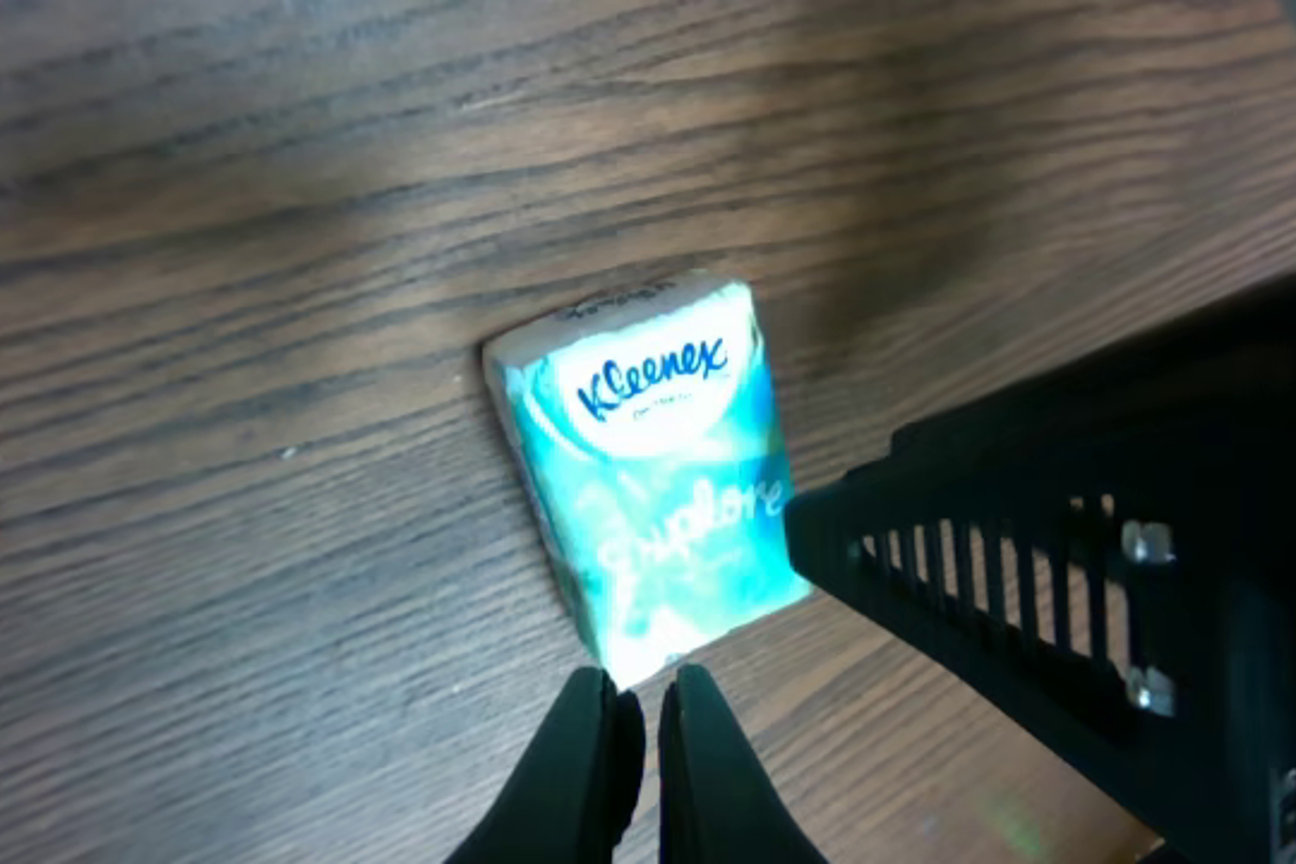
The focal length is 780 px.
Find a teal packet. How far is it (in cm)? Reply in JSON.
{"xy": [630, 380], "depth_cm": 14.1}
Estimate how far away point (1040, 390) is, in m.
0.148
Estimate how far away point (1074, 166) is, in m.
0.207
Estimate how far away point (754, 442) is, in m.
0.155
